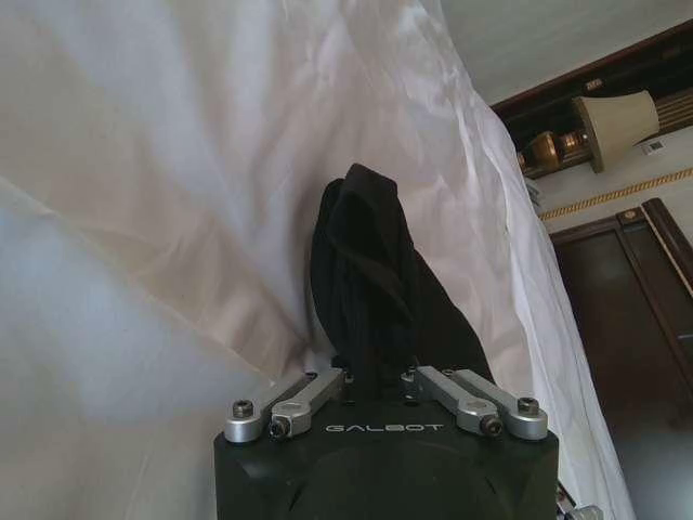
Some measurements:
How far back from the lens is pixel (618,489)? About 777 millimeters
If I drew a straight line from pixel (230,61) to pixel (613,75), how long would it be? About 3693 millimeters
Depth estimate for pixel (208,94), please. About 161 millimeters
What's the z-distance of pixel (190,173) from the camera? About 152 millimeters
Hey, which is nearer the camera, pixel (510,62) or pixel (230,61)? Pixel (230,61)
